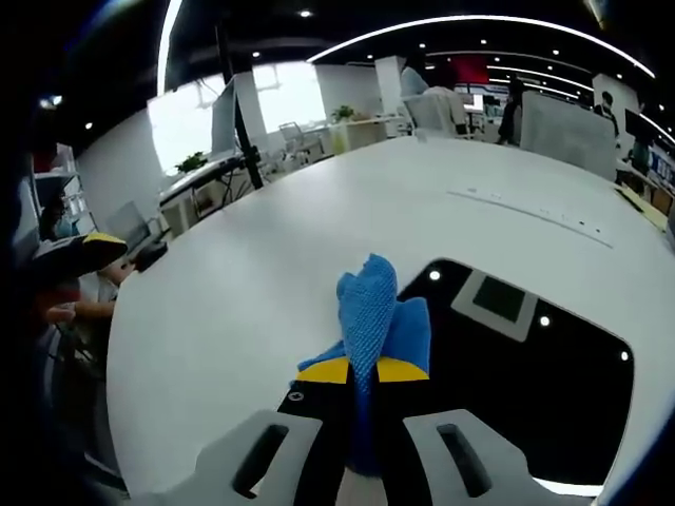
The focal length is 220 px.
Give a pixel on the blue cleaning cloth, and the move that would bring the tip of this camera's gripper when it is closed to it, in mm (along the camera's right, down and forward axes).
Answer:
(371, 311), offset (0, -28, -15)

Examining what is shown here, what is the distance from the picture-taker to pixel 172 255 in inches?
13.39

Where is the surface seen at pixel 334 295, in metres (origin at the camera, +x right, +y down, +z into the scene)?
(-0.013, 0.032, 0.190)

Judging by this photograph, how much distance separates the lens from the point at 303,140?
3.498 meters

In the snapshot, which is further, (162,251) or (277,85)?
(277,85)

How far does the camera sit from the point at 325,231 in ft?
0.928

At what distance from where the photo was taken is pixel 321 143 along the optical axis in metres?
3.746

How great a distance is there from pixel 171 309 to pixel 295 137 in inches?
154.64

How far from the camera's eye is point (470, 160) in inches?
18.24

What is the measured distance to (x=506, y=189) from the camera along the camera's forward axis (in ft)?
1.014

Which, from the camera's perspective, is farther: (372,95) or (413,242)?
(372,95)

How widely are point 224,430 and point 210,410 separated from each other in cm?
2.1

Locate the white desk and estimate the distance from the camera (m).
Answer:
[316,232], 0.285 m

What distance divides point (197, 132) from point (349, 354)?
440.7 cm

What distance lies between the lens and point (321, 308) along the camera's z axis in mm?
181

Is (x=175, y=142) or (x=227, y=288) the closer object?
(x=227, y=288)

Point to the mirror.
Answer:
(527,390)

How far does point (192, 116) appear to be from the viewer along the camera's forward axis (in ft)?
8.420

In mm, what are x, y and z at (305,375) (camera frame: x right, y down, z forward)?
(-19, 49, 82)

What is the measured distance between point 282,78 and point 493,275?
5310 millimetres
